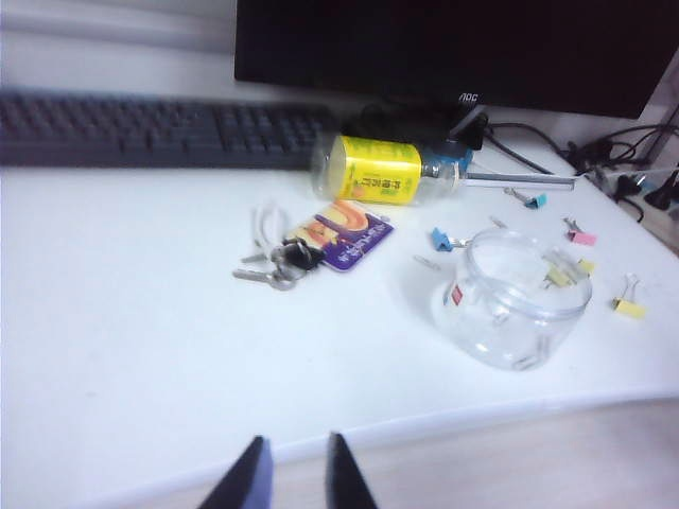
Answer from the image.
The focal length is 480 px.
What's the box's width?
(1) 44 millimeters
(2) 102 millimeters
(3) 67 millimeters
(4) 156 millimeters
2
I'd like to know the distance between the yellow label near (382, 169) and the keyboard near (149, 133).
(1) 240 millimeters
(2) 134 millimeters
1
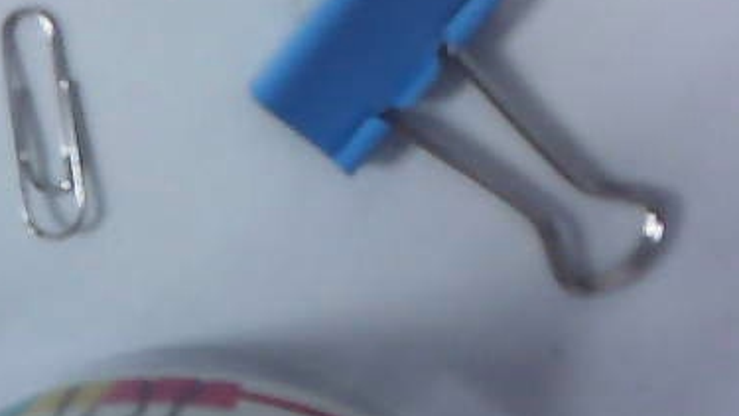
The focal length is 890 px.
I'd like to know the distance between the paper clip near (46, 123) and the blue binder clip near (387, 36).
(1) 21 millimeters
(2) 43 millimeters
2
